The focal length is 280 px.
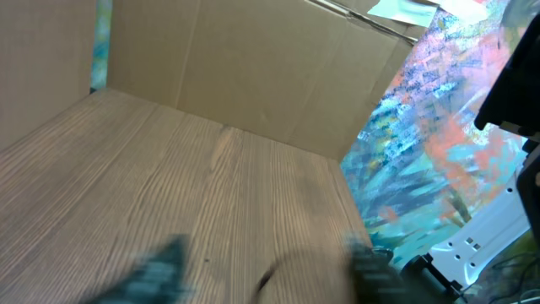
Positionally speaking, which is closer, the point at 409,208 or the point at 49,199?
the point at 49,199

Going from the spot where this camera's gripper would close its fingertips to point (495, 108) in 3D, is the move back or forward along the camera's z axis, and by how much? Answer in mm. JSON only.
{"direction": "forward", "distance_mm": 31}

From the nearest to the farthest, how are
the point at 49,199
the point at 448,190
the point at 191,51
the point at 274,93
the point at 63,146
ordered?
the point at 49,199 < the point at 63,146 < the point at 191,51 < the point at 274,93 < the point at 448,190

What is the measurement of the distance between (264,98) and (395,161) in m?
0.543

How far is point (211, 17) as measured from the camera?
0.732m

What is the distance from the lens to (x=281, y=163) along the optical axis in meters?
0.828

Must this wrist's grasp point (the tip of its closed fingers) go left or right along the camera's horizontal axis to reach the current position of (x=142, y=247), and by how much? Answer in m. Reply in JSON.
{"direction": "left", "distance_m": 0.213}

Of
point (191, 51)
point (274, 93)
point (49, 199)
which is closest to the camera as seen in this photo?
point (49, 199)

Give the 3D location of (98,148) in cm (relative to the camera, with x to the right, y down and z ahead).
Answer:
(-38.3, -1.0, 60.4)

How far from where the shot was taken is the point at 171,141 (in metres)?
0.723

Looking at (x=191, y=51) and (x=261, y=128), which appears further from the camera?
(x=261, y=128)

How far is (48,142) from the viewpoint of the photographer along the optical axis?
0.565 meters

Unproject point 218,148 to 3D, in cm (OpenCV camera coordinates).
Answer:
(-14.9, -1.2, 77.6)

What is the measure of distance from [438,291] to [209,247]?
371mm

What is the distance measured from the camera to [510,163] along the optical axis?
100.4 cm

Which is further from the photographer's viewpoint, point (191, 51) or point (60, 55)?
point (191, 51)

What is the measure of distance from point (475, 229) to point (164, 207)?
1.695ft

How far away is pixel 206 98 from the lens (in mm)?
849

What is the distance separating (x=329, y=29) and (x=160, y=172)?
580 mm

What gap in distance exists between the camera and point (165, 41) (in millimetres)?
762

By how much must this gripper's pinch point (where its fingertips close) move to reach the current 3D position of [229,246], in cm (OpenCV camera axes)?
(-7.7, 14.4, 42.4)

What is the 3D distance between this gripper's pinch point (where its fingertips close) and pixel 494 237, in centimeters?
40.2

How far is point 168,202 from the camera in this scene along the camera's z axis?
552mm

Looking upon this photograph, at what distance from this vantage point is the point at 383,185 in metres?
1.067

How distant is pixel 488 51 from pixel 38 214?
1.157 metres

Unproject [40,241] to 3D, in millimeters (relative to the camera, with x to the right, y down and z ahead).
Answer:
(-343, 132, 403)

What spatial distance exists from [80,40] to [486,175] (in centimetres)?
137.0
